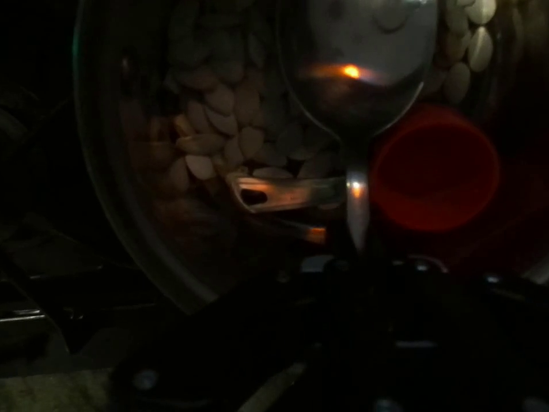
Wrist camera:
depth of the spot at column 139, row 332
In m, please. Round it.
Its depth is about 0.33 meters.
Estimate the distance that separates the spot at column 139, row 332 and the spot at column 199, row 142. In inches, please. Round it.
My estimate is 8 inches.
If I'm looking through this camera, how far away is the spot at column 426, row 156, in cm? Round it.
About 19 centimeters.
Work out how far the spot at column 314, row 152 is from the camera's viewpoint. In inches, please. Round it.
The camera is 8 inches from the spot at column 314, row 152.
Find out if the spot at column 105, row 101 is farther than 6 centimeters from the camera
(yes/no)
yes
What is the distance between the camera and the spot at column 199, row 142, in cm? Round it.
20 centimeters from the camera.
